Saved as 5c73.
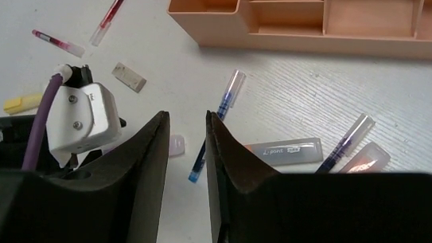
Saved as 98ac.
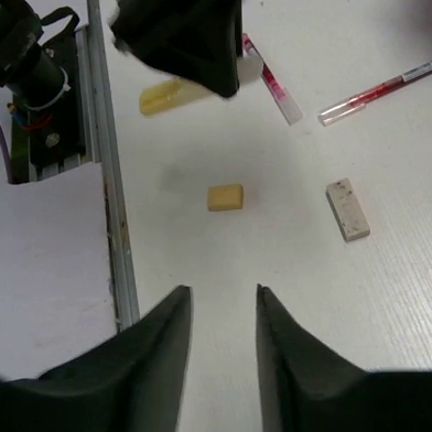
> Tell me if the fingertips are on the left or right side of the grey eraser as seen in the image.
left
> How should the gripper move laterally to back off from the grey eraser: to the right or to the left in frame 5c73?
right
